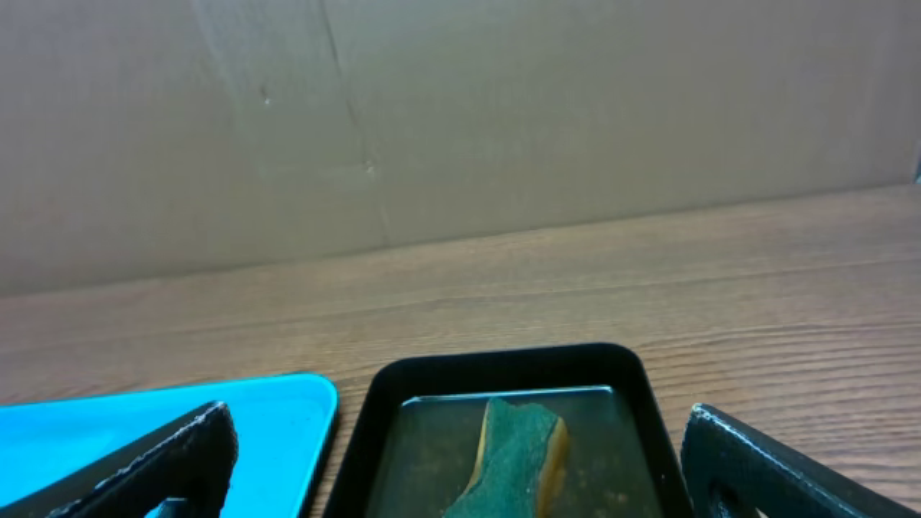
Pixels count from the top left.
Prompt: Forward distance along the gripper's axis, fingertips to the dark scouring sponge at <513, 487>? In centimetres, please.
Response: 11.7

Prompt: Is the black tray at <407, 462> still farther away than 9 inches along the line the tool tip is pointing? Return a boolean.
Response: False

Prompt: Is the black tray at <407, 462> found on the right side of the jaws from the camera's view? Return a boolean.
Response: False

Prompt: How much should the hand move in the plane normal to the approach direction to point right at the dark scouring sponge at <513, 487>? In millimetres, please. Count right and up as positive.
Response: (+32, -161)

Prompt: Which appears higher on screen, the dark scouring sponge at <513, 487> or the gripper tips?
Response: The gripper tips

